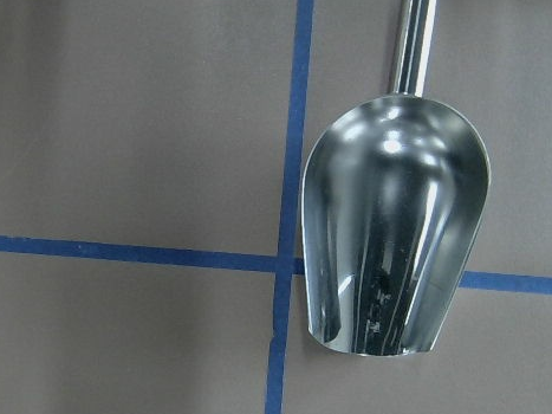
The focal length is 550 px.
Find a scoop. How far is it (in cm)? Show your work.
Position in the image: (396, 225)
Opposite edges: (307, 157), (487, 157)
Apparent size = 487 − 307 = 180 px
True size ≈ 9.2 cm
Distance from the camera = focal length × true size ÷ apparent size = 550 × 9.2 ÷ 180 = 28.1 cm
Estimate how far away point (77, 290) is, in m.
0.340
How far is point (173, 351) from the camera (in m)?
0.336
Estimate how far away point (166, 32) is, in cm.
34.1
